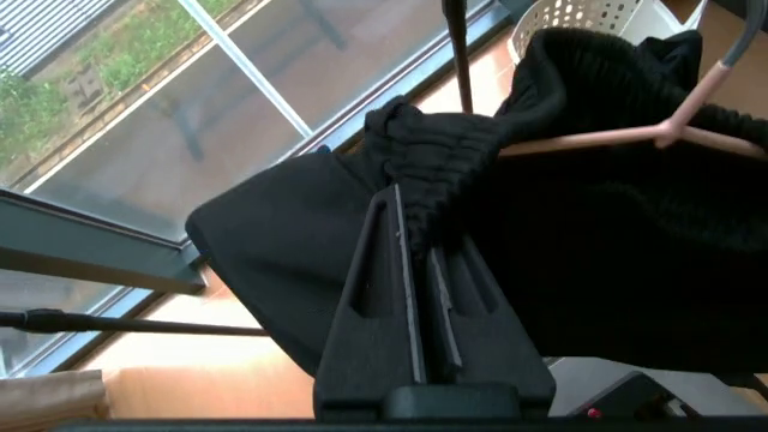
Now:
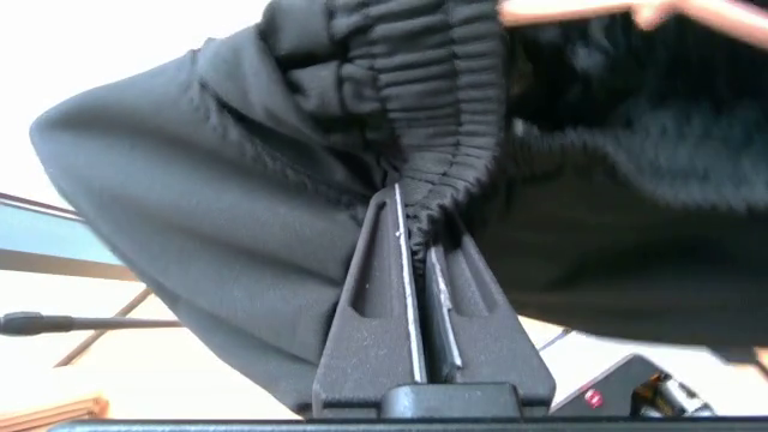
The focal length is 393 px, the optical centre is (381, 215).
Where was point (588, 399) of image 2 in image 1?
[590, 416]
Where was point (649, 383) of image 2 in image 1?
[652, 403]
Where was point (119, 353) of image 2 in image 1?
[122, 357]
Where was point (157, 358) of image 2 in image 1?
[160, 363]
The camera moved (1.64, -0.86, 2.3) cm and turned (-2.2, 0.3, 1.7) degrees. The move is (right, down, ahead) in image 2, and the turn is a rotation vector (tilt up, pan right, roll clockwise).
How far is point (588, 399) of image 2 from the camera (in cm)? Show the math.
In image 1: (590, 416)
Lens distortion: small
Without the rotation = (590, 416) rotated by (2.2, -0.3, -1.7) degrees = (589, 391)
Disparity in y = 391 - 399 = -8 px, too small to triangulate
Depth by eye ≈ 77.1 cm
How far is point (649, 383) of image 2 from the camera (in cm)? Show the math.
In image 1: (652, 403)
Lens distortion: small
Without the rotation = (652, 403) rotated by (2.2, -0.3, -1.7) degrees = (650, 376)
Disparity in y = 376 - 383 = -7 px, too small to triangulate
Depth by eye ≈ 76.3 cm
